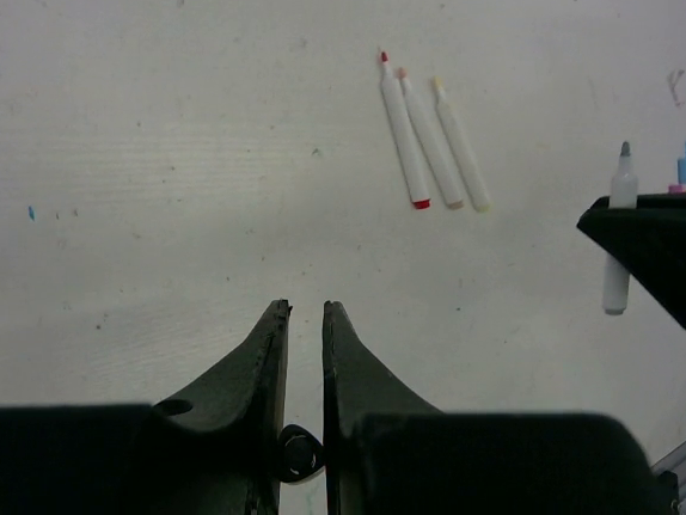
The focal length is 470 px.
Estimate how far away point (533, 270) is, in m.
0.414
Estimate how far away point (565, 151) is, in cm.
43.3
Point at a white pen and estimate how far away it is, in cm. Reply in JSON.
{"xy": [406, 141], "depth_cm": 32.6}
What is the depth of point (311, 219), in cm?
29.6
